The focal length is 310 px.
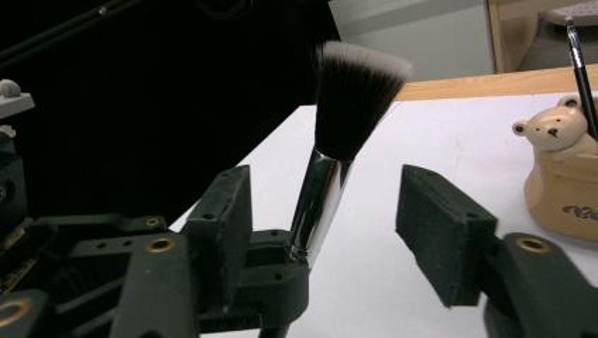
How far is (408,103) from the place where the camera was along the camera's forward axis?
0.47 metres

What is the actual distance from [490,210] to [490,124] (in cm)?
13.2

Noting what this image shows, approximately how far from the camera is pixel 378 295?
250 millimetres

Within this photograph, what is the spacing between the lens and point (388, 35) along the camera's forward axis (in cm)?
152.2

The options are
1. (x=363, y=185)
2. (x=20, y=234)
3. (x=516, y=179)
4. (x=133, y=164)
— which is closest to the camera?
(x=20, y=234)

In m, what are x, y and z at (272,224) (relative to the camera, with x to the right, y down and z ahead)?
(-0.032, 0.070, 0.385)

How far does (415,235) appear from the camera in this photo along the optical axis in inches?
3.54

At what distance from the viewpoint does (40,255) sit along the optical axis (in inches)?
4.34

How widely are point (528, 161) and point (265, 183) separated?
1.066ft

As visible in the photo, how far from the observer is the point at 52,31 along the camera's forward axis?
913mm

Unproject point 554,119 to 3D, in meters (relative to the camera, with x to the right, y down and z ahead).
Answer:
(0.150, -0.029, 0.177)

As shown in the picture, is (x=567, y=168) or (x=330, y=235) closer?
(x=567, y=168)

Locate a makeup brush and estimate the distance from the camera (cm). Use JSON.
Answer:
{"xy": [356, 99], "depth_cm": 8.3}

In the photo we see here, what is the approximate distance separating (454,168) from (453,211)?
0.28 metres

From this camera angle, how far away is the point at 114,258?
0.12 meters

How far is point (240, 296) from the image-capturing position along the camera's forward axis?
0.339 ft

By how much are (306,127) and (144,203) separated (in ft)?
2.87

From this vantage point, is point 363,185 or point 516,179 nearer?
point 516,179
